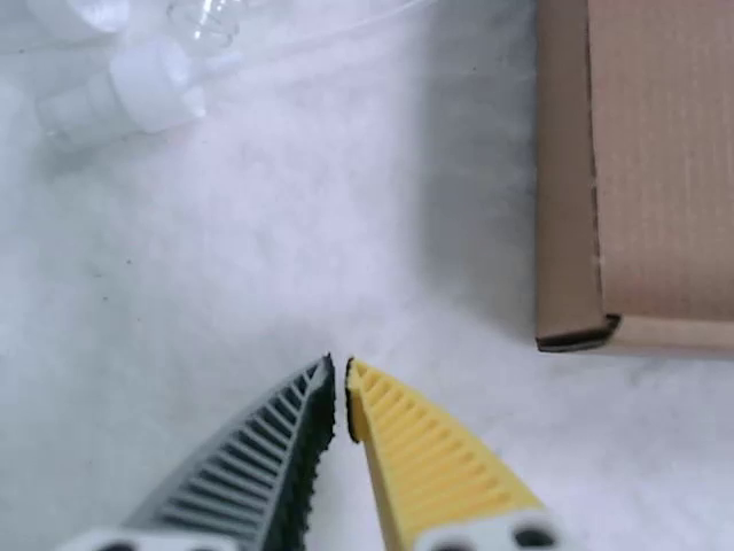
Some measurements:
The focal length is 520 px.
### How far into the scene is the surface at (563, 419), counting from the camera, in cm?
roughly 14.7 centimetres

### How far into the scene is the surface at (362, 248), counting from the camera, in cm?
roughly 15.5 centimetres

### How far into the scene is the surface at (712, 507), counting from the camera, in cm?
roughly 14.2 centimetres

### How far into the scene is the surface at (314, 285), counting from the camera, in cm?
roughly 15.5 centimetres

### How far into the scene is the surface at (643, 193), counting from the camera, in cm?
roughly 13.9 centimetres

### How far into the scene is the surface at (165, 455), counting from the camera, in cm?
roughly 15.7 centimetres

